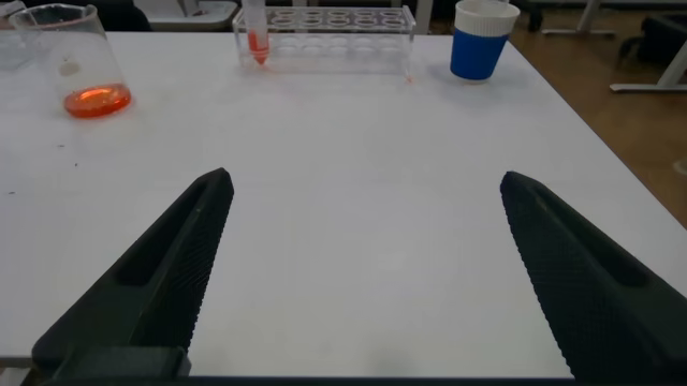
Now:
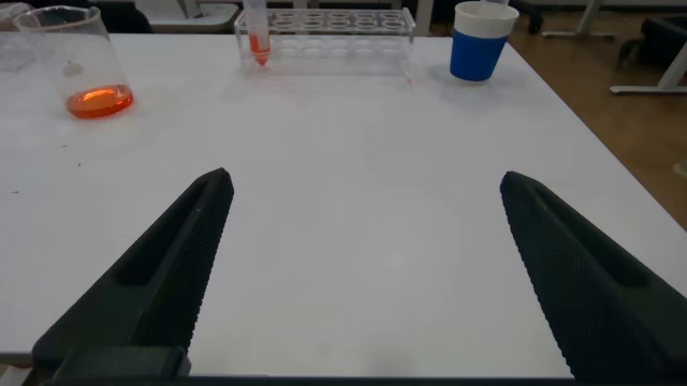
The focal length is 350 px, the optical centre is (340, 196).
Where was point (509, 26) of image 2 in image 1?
[510, 24]
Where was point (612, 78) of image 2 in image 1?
[612, 76]
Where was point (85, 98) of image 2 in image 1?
[82, 97]
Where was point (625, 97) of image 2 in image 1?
[625, 95]
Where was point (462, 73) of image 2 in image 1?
[462, 72]
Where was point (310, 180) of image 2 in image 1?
[310, 180]
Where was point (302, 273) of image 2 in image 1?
[301, 275]
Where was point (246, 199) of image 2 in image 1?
[246, 199]
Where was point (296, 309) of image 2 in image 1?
[296, 311]
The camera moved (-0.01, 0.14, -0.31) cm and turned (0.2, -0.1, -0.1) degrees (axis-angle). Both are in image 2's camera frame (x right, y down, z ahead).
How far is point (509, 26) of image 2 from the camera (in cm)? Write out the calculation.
In image 1: (510, 24)
Lens distortion: small
With the camera's turn undone = (510, 24) rotated by (-0.2, 0.1, 0.1) degrees = (511, 26)
Parallax in x = 511 - 509 = 2 px, too small to triangulate
Depth ~ 43.2 cm
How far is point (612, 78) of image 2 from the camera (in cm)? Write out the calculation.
In image 1: (612, 76)
Lens distortion: small
With the camera's turn undone = (612, 76) rotated by (-0.2, 0.1, 0.1) degrees = (613, 78)
Parallax in x = 613 - 612 = 1 px, too small to triangulate
Depth ~ 215.7 cm
